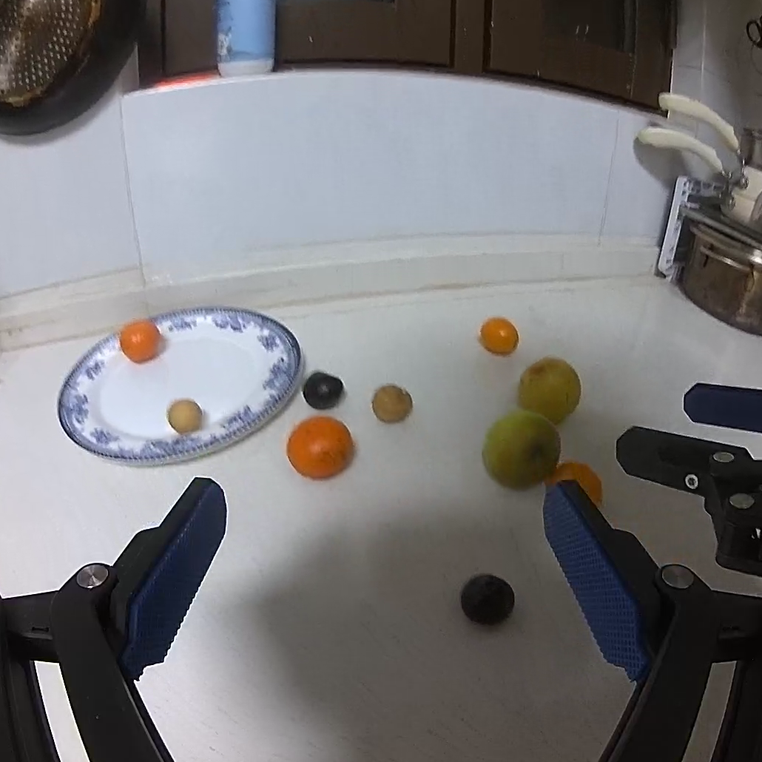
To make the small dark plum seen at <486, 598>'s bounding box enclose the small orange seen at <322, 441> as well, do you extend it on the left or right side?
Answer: Left.
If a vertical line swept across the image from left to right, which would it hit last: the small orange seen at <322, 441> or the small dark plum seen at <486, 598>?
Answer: The small dark plum.
